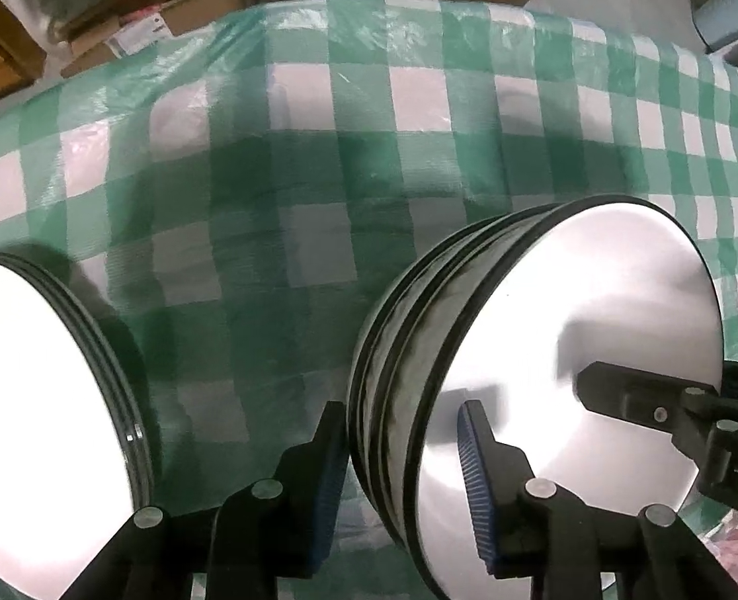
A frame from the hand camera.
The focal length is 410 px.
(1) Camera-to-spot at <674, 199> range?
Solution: 22.3 centimeters
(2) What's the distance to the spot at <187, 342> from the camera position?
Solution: 16.2 centimeters
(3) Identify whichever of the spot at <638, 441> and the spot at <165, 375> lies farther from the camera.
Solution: The spot at <165, 375>
